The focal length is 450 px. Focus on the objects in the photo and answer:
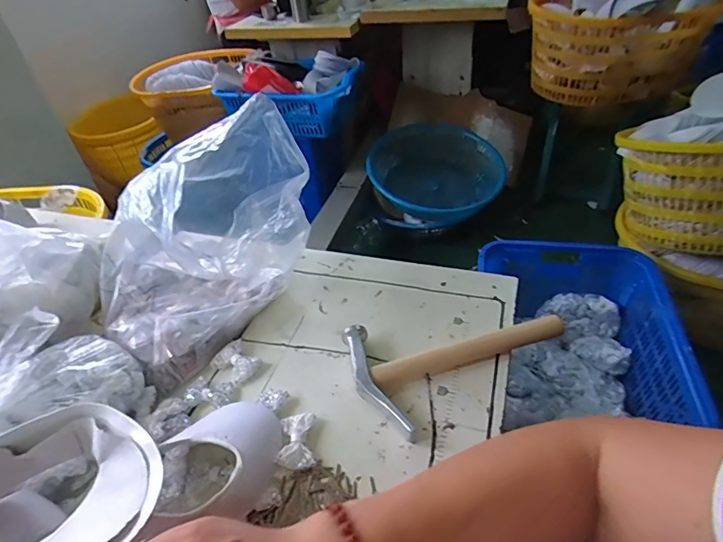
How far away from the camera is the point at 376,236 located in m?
1.843

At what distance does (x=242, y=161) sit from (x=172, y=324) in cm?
22.0

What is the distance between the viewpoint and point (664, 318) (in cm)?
110.2

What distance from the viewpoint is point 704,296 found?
3.890 feet

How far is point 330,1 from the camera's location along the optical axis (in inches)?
70.89

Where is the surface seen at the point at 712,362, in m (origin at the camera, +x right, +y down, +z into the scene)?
(0.963, 0.252, 1.236)

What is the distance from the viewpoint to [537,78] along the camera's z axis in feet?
5.042

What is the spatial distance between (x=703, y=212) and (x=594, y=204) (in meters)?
0.850

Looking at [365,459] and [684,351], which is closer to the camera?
[365,459]

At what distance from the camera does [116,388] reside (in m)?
0.455

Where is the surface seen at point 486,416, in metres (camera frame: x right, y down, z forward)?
(0.123, 0.143, 0.443)

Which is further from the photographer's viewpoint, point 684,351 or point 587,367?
point 587,367

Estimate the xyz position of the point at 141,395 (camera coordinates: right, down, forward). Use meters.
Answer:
(-0.234, 0.132, 0.477)

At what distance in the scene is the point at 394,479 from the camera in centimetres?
40.7

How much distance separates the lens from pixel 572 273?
4.245 feet

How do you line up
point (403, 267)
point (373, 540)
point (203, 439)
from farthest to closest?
point (403, 267)
point (203, 439)
point (373, 540)

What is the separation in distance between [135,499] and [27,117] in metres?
2.047

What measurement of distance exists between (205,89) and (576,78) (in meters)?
1.329

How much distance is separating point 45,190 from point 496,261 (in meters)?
1.275

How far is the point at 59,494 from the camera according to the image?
16.14 inches

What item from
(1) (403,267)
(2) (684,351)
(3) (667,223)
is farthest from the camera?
(3) (667,223)

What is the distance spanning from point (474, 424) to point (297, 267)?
0.318 meters

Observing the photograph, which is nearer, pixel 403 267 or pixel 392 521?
pixel 392 521
